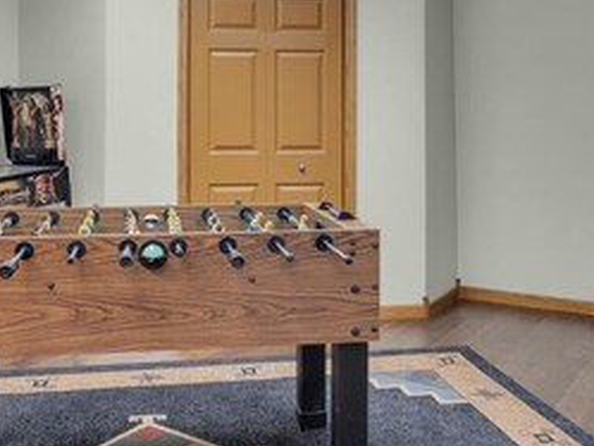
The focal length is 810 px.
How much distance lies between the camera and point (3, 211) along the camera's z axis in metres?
2.95

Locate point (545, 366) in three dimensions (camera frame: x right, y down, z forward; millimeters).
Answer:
(1196, 676, 4049)

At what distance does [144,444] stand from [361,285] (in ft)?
3.56

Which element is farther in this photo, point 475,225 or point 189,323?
point 475,225

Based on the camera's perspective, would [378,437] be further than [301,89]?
No

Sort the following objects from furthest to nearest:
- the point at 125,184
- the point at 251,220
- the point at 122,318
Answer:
the point at 125,184, the point at 251,220, the point at 122,318

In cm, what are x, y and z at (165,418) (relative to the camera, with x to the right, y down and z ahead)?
(-52, 76, 331)

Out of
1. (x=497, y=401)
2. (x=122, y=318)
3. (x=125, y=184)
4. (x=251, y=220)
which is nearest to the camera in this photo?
(x=122, y=318)

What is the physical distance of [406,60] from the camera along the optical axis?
186 inches

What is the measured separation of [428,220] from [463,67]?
3.60 ft

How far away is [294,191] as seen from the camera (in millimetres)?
4779

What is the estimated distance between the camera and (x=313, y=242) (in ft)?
8.38

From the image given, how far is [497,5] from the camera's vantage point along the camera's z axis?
507cm

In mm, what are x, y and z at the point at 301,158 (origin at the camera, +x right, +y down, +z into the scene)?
(27, -389, 4768)

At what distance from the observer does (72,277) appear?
95.3 inches

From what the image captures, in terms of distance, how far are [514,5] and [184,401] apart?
10.5ft

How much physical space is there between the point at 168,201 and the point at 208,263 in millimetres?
2172

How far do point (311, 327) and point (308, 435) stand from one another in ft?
2.49

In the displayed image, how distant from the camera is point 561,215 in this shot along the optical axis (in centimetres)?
503

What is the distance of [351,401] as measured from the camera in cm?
263

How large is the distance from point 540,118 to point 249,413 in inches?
109

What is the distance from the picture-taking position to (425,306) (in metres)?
4.91
